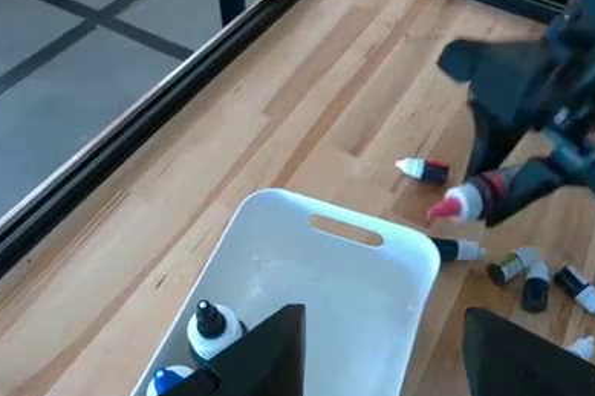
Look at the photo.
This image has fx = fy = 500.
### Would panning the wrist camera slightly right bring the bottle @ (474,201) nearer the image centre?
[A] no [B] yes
B

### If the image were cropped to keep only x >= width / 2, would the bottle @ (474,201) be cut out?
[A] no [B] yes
A

